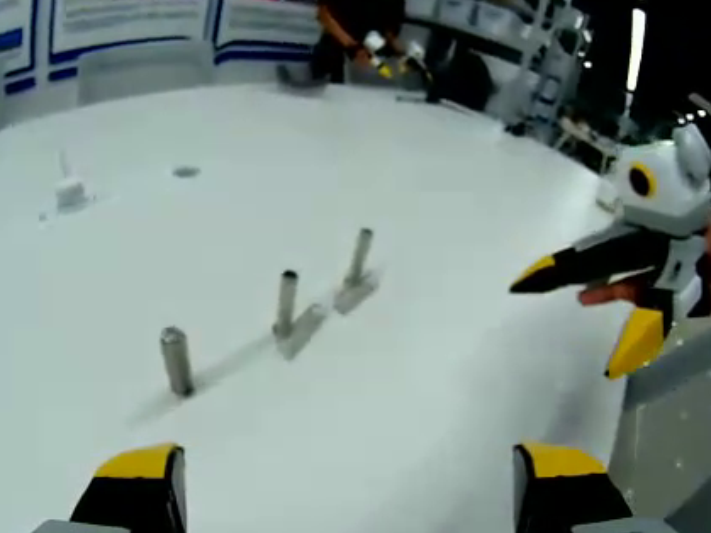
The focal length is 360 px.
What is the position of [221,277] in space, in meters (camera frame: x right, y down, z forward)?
(-0.119, 0.009, 0.306)

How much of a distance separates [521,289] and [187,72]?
1057mm

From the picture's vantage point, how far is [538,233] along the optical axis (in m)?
0.564

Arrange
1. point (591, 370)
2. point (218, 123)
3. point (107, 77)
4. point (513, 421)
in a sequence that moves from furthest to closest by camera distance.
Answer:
1. point (107, 77)
2. point (218, 123)
3. point (591, 370)
4. point (513, 421)

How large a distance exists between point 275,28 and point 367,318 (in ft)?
8.055

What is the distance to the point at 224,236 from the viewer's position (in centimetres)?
35.5

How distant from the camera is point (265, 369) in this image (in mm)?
243

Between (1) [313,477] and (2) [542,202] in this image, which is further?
(2) [542,202]

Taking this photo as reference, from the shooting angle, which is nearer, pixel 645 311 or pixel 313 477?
pixel 645 311

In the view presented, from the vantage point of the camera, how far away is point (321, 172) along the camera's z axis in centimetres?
53.5

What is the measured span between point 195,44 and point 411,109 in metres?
0.746

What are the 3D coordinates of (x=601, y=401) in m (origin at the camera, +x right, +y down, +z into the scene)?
(0.250, 0.132, 0.283)

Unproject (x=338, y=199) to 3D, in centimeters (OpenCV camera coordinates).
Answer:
(-2.2, -8.9, 47.4)

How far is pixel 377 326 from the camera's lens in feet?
0.996

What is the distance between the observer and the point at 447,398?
0.847ft

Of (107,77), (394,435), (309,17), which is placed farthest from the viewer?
(309,17)

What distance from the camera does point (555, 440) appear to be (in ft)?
0.787

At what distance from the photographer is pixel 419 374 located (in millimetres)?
271

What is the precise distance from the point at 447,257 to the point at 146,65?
37.29 inches

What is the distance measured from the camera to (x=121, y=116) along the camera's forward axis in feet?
2.030

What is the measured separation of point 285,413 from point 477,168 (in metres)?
0.714

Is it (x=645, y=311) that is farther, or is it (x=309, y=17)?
(x=309, y=17)

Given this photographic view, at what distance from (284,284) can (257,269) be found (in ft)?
0.319
